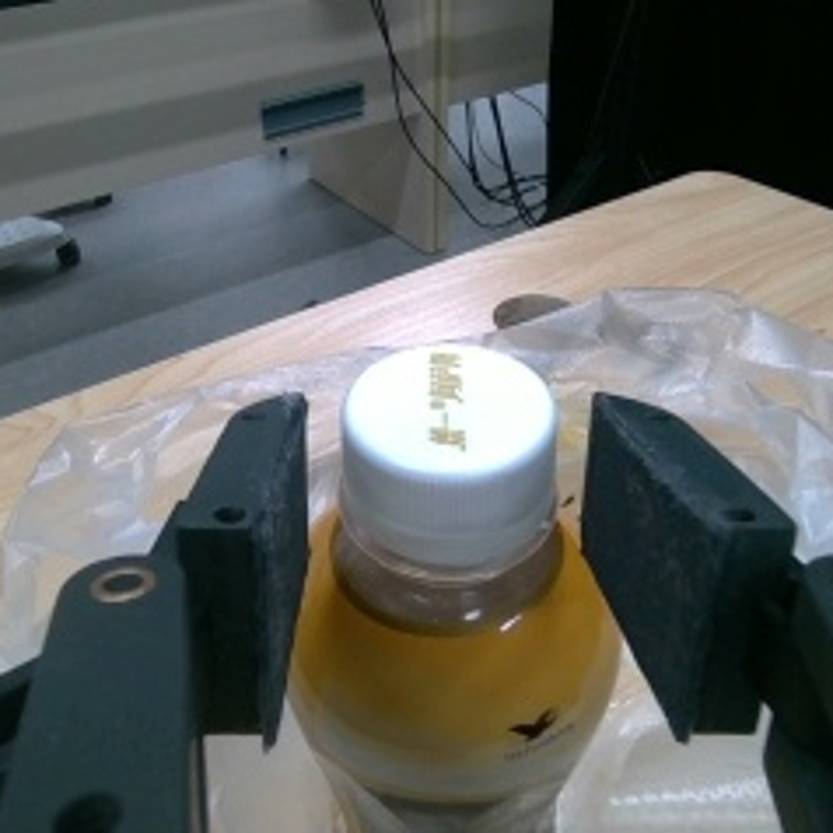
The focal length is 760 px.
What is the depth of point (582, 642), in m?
0.096
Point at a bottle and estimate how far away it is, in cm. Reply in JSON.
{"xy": [456, 635], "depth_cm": 10.9}
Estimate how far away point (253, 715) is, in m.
0.078
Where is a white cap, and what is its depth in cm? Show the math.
Pixel: (446, 411)
Edge pixels: (346, 452), (556, 460)
Apparent size = √((556 - 346)² + (460 - 452)²) = 210 px
Actual size ≈ 2.7 cm
Distance from the camera = focal length × actual size / apparent size = 760 × 2.7 / 210 = 9.8 cm
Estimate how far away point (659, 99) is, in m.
1.353
